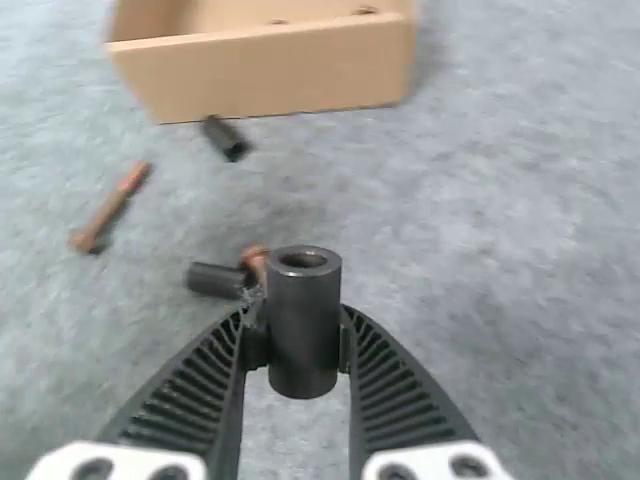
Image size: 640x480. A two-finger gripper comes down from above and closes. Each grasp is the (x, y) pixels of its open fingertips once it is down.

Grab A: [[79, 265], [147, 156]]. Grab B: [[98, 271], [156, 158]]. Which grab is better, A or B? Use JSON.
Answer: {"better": "A", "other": "slips"}

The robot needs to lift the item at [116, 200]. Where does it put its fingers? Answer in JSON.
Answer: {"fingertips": [[97, 203], [136, 213]]}

